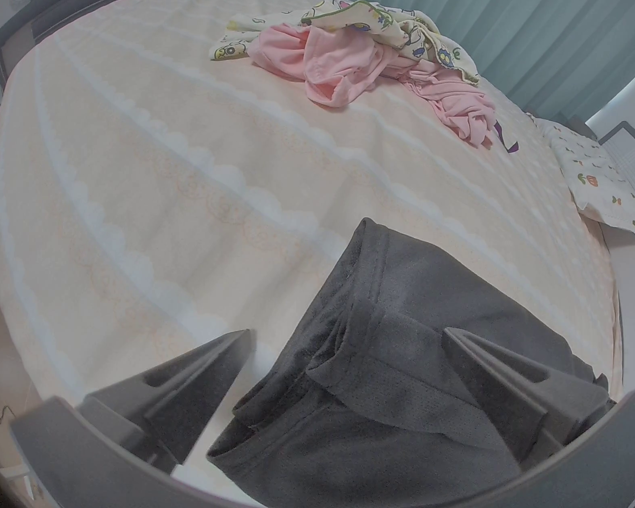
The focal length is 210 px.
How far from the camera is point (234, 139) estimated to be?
0.140 metres

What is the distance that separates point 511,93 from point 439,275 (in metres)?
1.615

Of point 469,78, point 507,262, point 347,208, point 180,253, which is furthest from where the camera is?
point 469,78

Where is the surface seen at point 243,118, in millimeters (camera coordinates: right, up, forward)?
(-64, 110, 149)

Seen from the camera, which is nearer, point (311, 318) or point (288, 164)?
point (311, 318)

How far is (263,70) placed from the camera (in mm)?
177

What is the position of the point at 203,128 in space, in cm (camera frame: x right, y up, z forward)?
(-9.3, 9.5, 13.8)

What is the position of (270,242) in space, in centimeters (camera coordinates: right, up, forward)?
(-2.8, 0.7, 12.3)

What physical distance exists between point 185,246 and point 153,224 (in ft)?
0.087

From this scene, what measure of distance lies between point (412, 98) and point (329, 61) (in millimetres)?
148

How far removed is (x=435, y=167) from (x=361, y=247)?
0.460ft

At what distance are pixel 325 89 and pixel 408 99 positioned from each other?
0.480ft

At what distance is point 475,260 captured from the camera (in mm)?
154

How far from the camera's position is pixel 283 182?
0.453 feet

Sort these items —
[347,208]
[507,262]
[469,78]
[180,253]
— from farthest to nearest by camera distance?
[469,78], [507,262], [347,208], [180,253]

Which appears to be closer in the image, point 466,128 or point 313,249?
point 313,249

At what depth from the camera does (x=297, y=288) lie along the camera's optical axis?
0.119m

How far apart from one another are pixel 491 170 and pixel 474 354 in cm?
28.8

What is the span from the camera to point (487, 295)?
0.122 meters

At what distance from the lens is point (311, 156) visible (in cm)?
15.0

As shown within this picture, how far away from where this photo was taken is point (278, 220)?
0.129 metres

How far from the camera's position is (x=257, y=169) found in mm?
137
